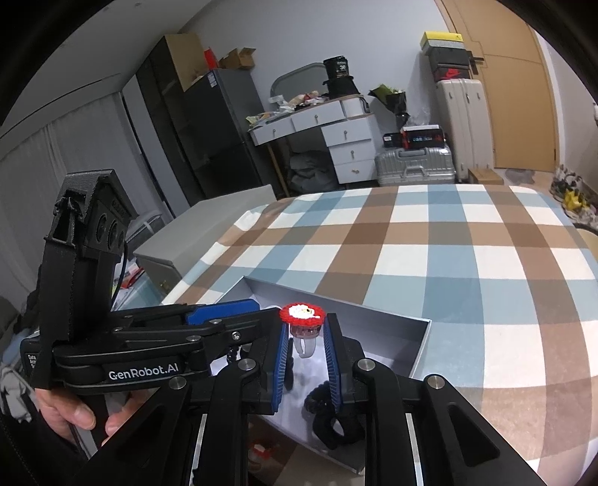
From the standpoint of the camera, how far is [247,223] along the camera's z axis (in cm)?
53.3

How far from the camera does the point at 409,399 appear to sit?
0.061 metres

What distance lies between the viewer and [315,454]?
0.123m

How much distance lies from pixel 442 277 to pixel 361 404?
20.7 cm

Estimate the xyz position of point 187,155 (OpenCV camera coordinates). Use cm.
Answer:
(-130.7, -115.6, 212.2)

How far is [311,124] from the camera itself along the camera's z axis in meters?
1.419

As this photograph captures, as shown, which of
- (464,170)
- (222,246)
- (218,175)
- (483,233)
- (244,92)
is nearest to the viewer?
(483,233)

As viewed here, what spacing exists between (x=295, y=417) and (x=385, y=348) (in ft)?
0.295

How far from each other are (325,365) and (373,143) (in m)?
1.534

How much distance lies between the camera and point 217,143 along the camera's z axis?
5.954 ft

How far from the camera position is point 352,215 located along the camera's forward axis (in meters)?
0.412

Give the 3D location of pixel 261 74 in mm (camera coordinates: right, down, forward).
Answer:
(-427, -1784, 1650)

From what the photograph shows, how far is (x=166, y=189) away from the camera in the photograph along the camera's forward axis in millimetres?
2585

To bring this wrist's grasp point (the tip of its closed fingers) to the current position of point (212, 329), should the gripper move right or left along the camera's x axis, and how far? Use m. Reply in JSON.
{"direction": "left", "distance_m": 0.047}

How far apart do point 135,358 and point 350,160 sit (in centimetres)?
167.3

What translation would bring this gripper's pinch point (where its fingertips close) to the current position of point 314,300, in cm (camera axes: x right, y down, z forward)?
(0.6, -0.5, 5.0)

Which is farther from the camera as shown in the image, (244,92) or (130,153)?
(130,153)

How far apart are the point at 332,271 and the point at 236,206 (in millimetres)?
362

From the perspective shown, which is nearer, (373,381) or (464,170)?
(373,381)

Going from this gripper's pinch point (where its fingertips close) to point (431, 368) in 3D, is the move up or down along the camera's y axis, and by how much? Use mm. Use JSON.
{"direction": "down", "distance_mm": 50}

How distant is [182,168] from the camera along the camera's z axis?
2268 millimetres

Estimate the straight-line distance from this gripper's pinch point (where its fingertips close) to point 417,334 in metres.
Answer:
0.072

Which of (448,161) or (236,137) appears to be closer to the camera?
(448,161)

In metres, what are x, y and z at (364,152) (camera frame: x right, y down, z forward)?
(0.407, -0.743, 1.433)

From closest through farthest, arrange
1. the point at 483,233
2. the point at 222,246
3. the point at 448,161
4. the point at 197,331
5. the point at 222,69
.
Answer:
1. the point at 197,331
2. the point at 483,233
3. the point at 222,246
4. the point at 448,161
5. the point at 222,69

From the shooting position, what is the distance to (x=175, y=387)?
60mm

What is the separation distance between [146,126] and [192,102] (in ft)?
3.495
